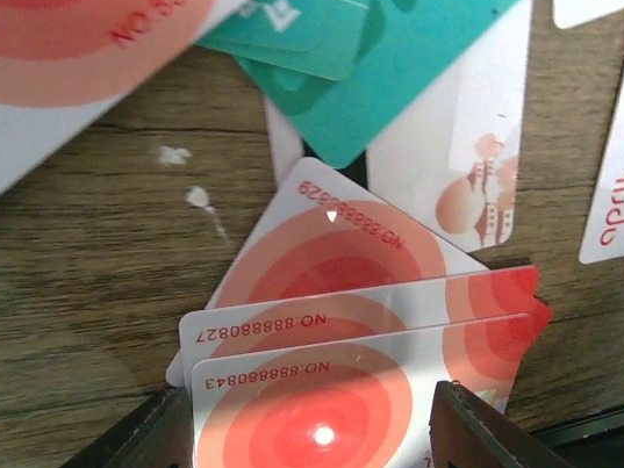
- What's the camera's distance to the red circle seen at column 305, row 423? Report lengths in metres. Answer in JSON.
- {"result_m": 0.098}
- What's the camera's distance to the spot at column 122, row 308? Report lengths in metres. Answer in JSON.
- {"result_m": 0.076}
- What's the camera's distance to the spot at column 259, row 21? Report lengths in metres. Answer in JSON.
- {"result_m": 0.065}
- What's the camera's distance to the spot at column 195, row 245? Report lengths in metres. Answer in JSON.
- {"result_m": 0.076}
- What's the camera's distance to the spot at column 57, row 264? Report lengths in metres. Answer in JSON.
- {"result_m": 0.070}
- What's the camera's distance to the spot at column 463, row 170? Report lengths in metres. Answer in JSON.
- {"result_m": 0.088}
